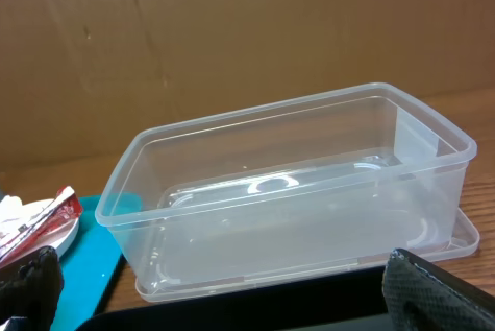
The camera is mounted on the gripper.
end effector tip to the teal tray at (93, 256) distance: 36 centimetres
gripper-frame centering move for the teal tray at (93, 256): 15 centimetres to the left, 22 centimetres down
